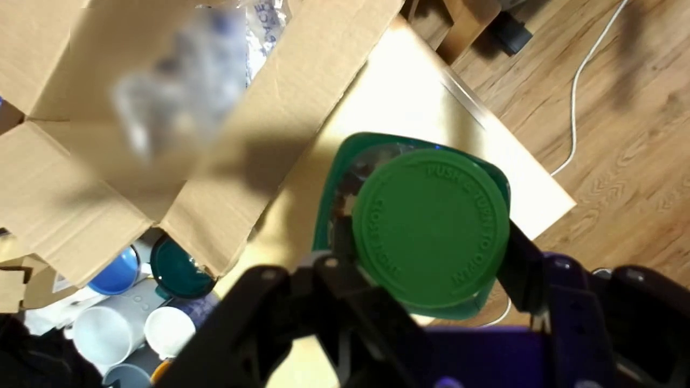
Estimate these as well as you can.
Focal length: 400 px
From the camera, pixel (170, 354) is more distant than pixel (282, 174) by 23.3 cm.
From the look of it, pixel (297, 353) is 65.9 cm from the camera.
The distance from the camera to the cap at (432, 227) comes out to 13.9 cm.
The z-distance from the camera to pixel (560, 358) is 7.6 cm.
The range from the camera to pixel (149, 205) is 40.3 cm.
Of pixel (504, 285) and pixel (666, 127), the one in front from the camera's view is pixel (504, 285).
